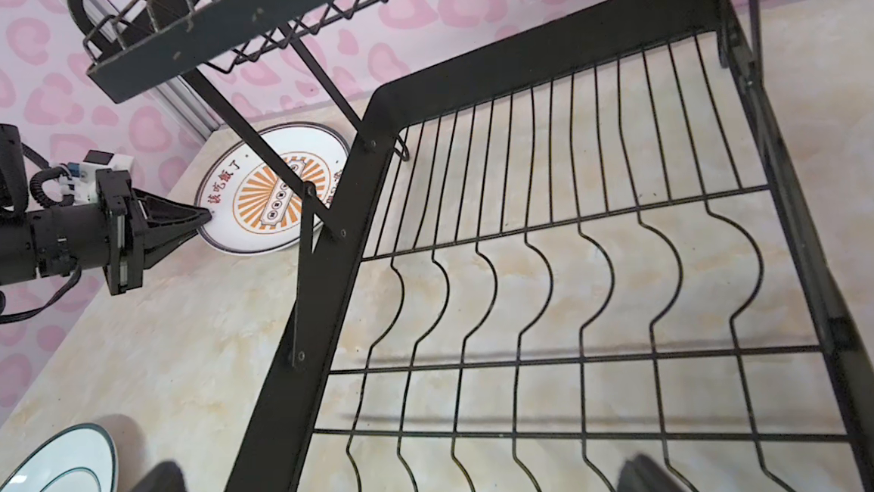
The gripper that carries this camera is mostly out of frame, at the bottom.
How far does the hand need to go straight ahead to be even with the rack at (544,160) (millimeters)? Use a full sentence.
The forward distance from the fingertips along the gripper's pointing direction to the rack at (544,160) is 301 millimeters.

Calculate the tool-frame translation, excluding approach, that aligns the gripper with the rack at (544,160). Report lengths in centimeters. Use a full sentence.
To center the rack at (544,160) on the tool axis, the gripper moves 11.9 centimeters to the right and 6.4 centimeters down.

